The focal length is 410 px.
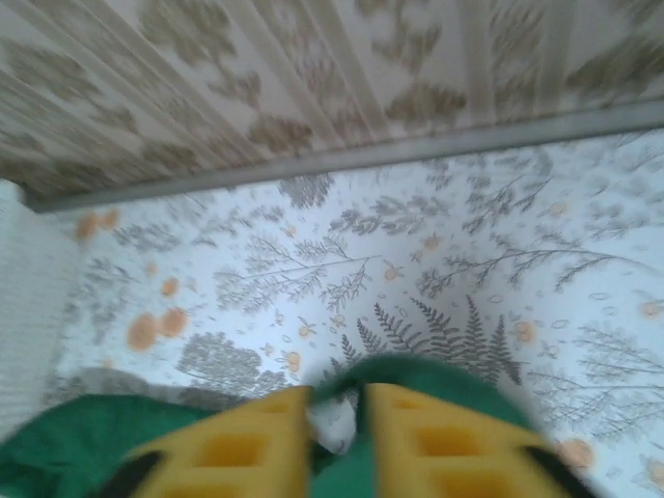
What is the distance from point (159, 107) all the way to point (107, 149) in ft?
0.40

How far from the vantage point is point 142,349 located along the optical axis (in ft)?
1.35

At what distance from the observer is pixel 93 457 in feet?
1.16

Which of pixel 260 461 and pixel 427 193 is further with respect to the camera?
pixel 427 193

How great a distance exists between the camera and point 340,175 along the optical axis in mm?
384

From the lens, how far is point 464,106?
33.8 cm

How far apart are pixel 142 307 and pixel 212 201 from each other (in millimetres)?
134

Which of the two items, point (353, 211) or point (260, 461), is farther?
point (353, 211)

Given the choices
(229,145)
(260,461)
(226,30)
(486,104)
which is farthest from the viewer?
(229,145)

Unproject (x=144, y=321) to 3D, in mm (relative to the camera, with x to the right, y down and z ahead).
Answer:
(-199, 76, 420)

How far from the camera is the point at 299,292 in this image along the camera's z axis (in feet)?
1.19

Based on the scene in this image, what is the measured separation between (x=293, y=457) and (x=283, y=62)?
29.8cm

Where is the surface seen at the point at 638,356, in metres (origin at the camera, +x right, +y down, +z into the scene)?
(0.196, 0.069, 0.258)

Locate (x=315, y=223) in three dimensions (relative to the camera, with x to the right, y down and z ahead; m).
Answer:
(-0.018, -0.023, 0.378)

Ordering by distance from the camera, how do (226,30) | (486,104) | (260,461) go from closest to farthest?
(260,461)
(226,30)
(486,104)

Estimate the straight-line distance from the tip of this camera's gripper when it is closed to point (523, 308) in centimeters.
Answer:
24.0

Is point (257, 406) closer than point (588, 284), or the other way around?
point (257, 406)

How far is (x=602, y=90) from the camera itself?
1.017ft

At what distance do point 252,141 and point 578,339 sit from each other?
0.33m

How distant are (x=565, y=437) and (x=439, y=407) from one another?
9.51 inches

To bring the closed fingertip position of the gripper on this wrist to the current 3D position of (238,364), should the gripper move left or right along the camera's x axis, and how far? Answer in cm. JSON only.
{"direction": "left", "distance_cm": 8.9}

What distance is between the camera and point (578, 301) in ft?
0.92

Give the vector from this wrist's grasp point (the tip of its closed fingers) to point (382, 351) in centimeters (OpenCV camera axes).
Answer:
(3.6, 4.5, 22.7)

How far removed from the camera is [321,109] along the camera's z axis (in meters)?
0.35

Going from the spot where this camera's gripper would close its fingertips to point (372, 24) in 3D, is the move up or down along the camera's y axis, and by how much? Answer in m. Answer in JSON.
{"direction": "up", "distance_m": 0.184}

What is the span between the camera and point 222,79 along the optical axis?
0.33 metres
